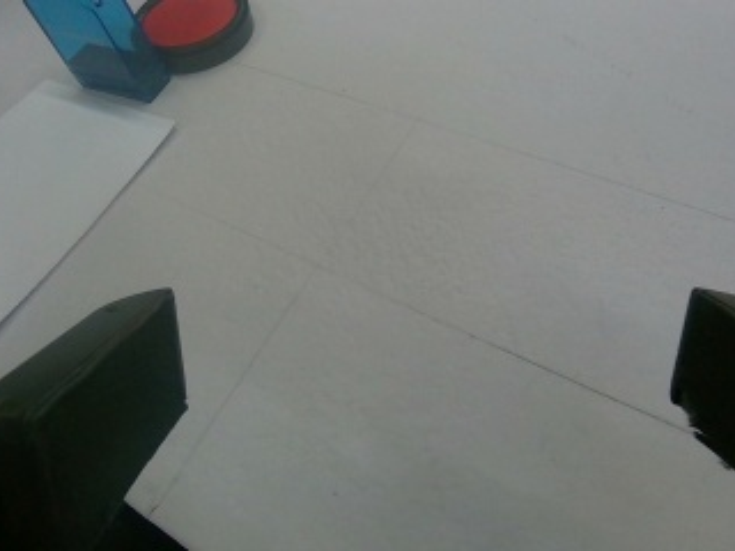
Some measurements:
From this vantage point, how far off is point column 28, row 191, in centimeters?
24.3 centimeters

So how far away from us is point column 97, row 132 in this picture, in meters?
0.259 meters

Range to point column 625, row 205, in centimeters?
20.1 centimeters

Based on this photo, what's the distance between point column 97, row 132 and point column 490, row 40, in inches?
8.3 inches

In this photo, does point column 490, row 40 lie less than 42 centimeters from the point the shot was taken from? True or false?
true

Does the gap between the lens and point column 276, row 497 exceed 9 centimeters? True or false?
true

